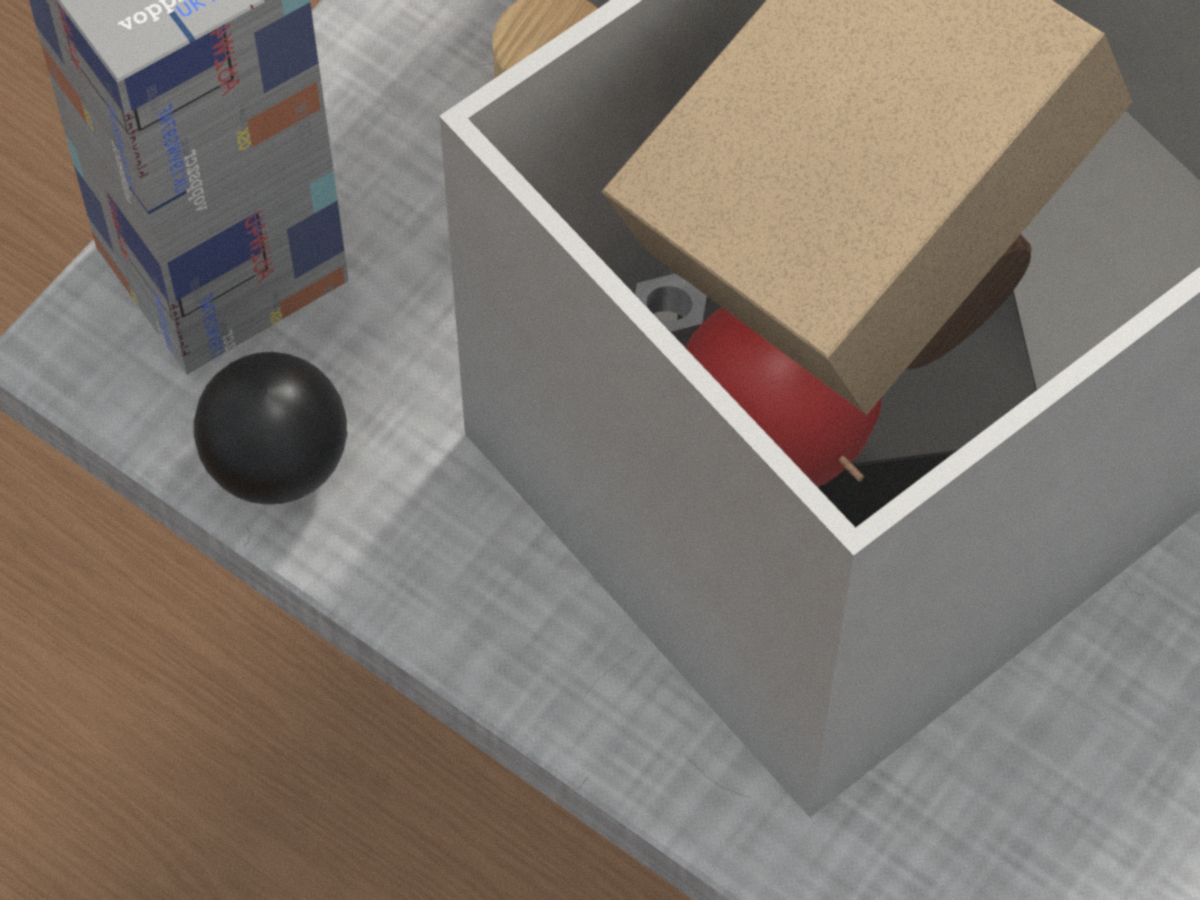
**Question:** Please tell me the depth of the surface at <214, 243> as seen from the camera. (in centimeters) Leave out the unit.
**Answer:** 116.7

**Question:** depth of the surface at <515, 21>
(in centimeters) Leave out the unit.
**Answer:** 126.4

**Question:** Of the ball at <270, 428> and the box at <867, 168>, which sits deeper in the scene?
**Answer:** ball

**Question:** Please tell me the depth of the surface at <384, 81> as seen from the camera. (in centimeters) Leave out the unit.
**Answer:** 129.2

**Question:** What's the depth of the surface at <723, 639> in this frame, in centimeters? Leave out the unit.
**Answer:** 110.7

**Question:** How far into the scene is the surface at <1161, 401>, counting from the camera, in centimeters? Leave out the unit.
**Answer:** 105.7

**Question:** Give me the range from the camera to the surface at <1073, 0>. (in centimeters) Leave out the unit.
**Answer:** 126.5

